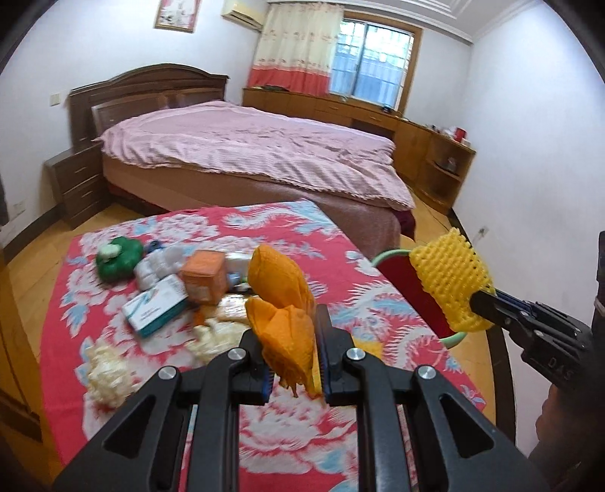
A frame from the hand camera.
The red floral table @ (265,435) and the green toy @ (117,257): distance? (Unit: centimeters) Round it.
~31cm

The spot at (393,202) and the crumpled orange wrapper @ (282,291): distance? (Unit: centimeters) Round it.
~81cm

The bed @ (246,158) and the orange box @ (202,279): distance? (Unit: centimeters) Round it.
~83cm

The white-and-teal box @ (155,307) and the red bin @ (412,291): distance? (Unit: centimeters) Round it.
~53cm

